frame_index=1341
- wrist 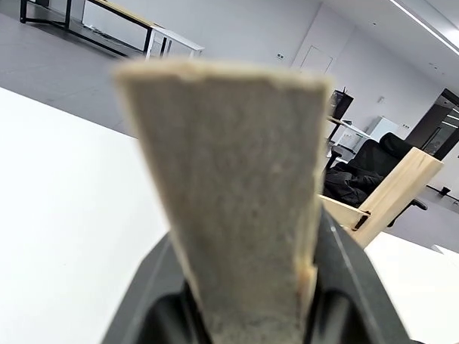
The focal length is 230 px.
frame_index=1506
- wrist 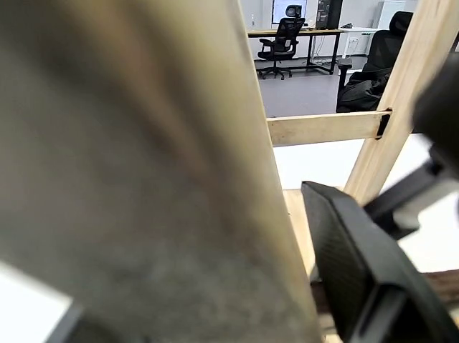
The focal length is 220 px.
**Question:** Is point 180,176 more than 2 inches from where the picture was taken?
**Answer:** yes

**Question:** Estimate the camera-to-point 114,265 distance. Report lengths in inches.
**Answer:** about 2.0 inches

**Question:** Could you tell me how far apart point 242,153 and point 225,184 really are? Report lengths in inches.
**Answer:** about 0.4 inches

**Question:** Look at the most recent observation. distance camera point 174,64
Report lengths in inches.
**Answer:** about 3.0 inches

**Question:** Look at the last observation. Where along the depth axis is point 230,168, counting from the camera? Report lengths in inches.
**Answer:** about 2.3 inches

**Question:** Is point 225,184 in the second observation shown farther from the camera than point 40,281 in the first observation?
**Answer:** no

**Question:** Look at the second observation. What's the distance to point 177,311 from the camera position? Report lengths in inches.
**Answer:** about 2.1 inches

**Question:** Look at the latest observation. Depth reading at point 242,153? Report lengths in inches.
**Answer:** about 2.5 inches

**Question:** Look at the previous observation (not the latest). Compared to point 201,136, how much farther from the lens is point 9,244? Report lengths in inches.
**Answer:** about 7.5 inches

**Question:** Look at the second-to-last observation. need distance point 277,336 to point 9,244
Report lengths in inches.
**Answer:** about 11.4 inches

